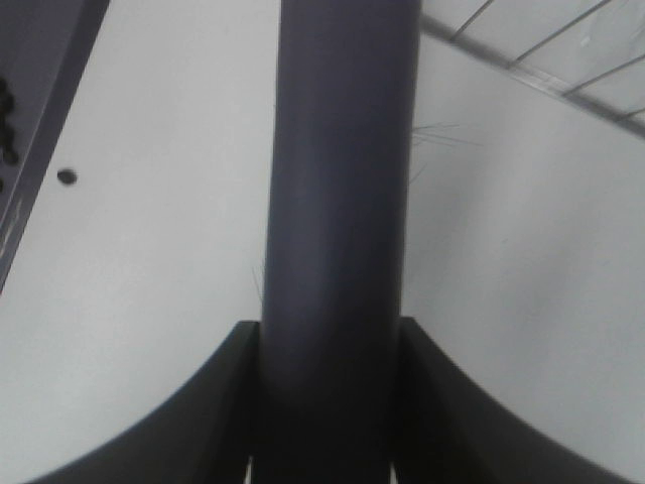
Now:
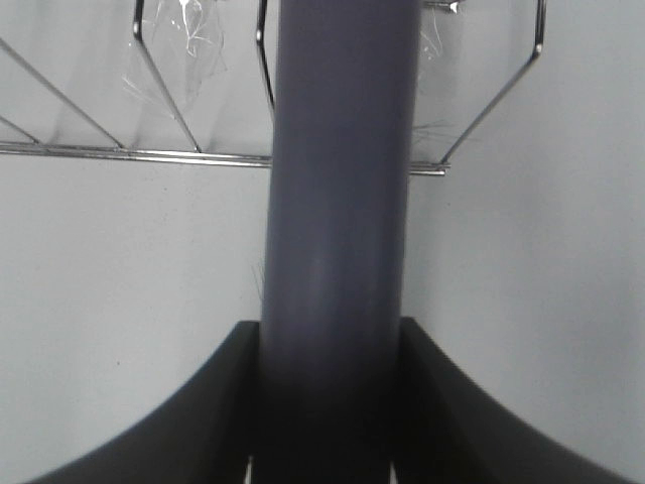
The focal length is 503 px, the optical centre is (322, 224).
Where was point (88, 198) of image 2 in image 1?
[525, 117]
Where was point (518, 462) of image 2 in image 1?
on the gripper
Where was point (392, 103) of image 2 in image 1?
moved
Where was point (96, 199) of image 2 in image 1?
[530, 120]
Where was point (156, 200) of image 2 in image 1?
[573, 139]
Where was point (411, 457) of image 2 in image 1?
on the gripper
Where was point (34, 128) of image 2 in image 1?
[506, 45]
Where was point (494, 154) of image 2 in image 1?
out of view
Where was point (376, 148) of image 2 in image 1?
moved
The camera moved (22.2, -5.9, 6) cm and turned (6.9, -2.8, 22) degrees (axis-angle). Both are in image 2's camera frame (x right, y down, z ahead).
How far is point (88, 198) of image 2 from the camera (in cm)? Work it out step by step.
Match in image 1: (525, 117)
Lens distortion: small
Corrected for the turn = (525, 117) rotated by (-6.9, 2.8, -22) degrees = (504, 104)
Parallax in x = 504 − 88 = 416 px
Pixels from centre = 504 − 322 = 182 px
Depth = (focal length × move right − pixels from centre × move ahead) / parallax = (503 × 22.2 − 182 × 6) / 416 = (11166.6 − 1092) / 416 = 10074.6 / 416 = 24.2 cm
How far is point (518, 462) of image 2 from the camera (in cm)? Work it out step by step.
Match in image 1: it moves with the camera, so can't triangulate
Depth by eye ≈ 6.5 cm
